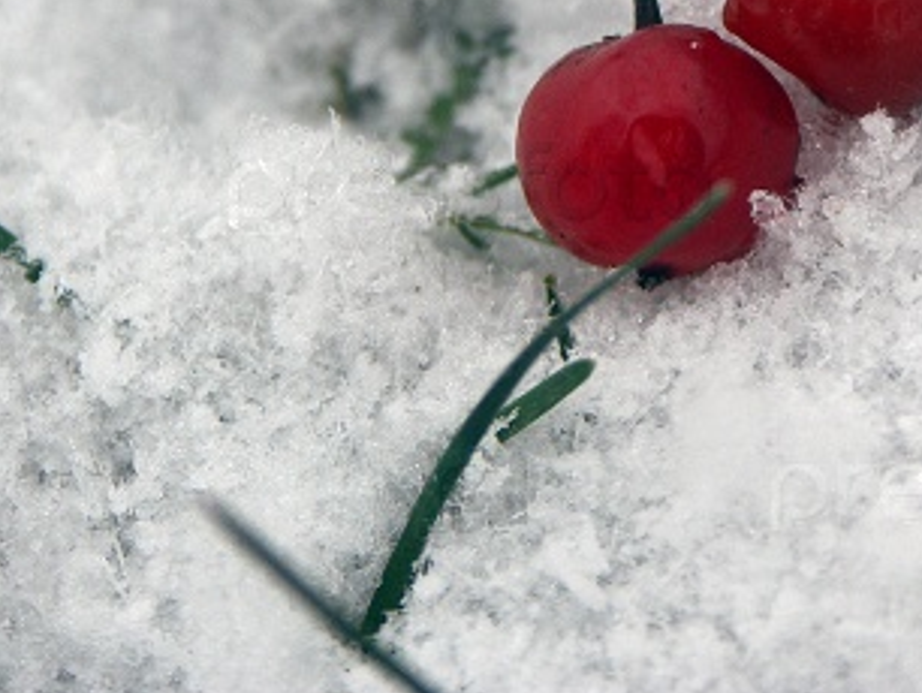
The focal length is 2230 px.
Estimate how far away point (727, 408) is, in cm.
7.8
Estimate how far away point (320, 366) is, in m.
0.082
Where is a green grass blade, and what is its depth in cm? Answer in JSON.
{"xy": [489, 414], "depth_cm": 7.3}
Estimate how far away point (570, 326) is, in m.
0.082
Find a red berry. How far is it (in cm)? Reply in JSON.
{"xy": [655, 146], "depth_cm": 7.7}
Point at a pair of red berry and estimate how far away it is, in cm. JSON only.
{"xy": [691, 82], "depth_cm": 7.7}
